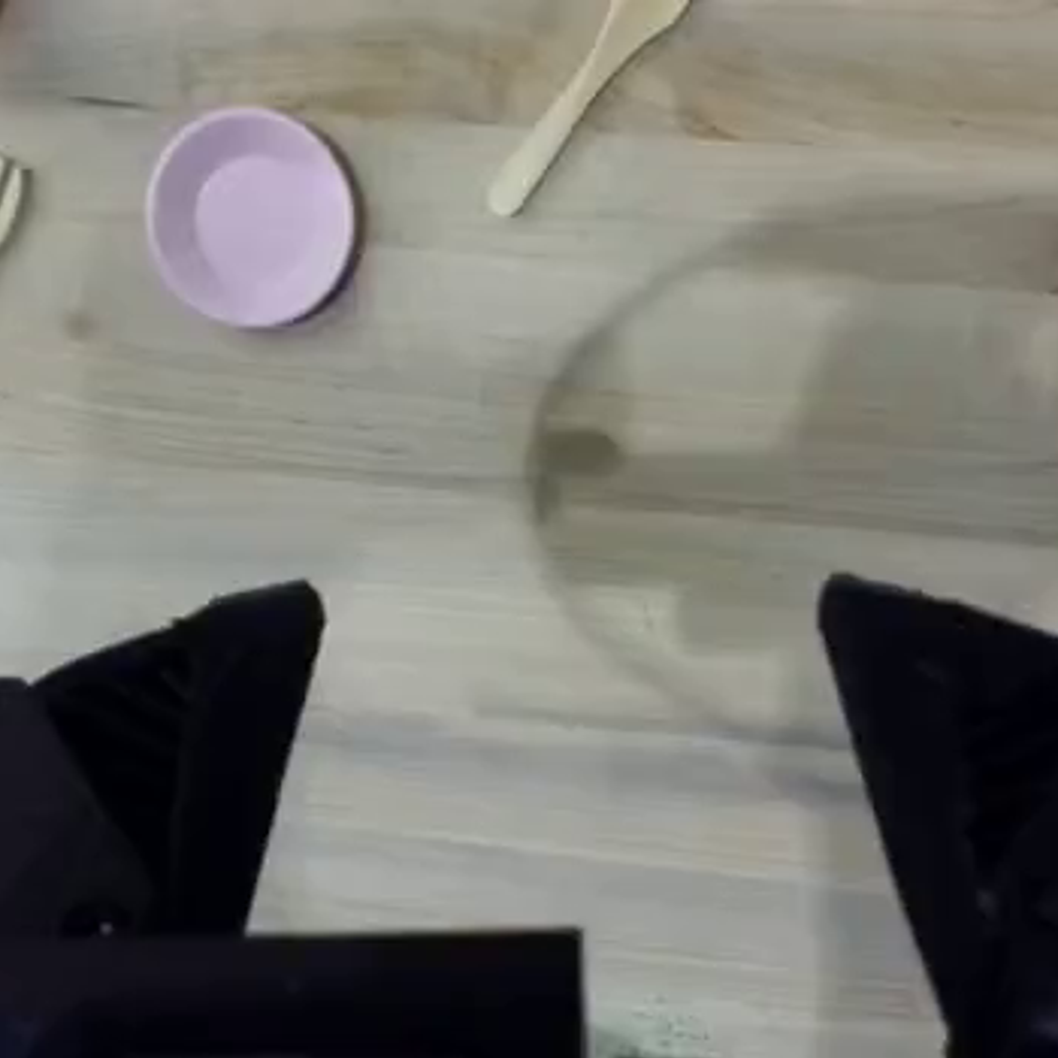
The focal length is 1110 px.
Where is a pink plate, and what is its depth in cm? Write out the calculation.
Location: (249, 213)
Opposite edges: (252, 110), (252, 324)
Size in the image = 324 − 110 = 214 px
Actual size ≈ 7.7 cm
Distance = focal length × actual size / size in the image = 1110 × 7.7 / 214 = 39.9 cm
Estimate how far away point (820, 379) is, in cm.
40.8
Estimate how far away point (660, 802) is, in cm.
44.3
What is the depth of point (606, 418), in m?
0.418
